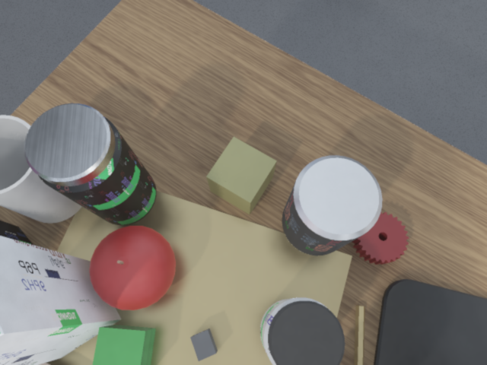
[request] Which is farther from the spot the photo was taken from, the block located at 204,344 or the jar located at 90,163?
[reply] The block is deeper.
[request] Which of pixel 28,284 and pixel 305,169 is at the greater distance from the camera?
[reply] Pixel 305,169, I'd say.
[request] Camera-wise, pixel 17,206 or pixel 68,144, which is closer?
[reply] Looks like pixel 68,144.
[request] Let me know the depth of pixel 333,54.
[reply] It's 1.362 m away.
